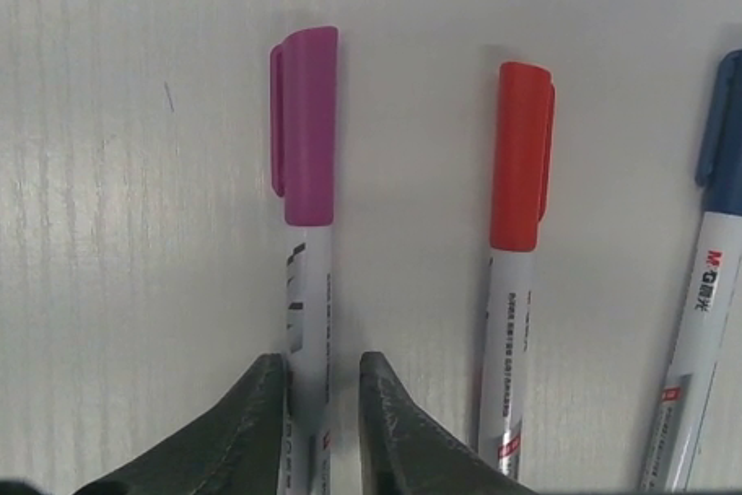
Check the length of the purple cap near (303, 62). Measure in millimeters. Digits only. 41
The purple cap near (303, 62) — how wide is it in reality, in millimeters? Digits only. 14
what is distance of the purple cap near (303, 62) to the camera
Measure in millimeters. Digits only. 130
